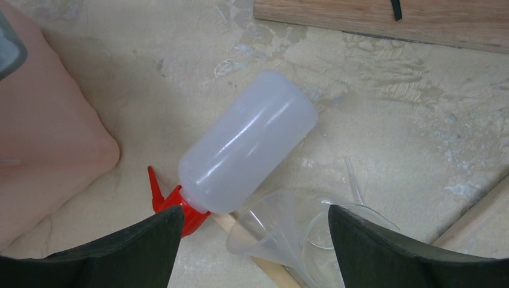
If a sideways scanning beam hits the squeeze bottle at <249, 141> after the red nozzle, is it travelling toward the right or left? right
Measuring horizontal pixel position from the image's left edge, is the squeeze bottle at <249, 141> nearer to that edge than the red nozzle? no
Viewed upside down, would the squeeze bottle at <249, 141> look higher in the photo than the red nozzle? no
Should a planner that only sees the right half of the picture be able to grasp the wooden board at <384, 18>? yes
Swinging the camera left or right would put the wooden board at <384, 18> farther from the centre of view. Which is it? left
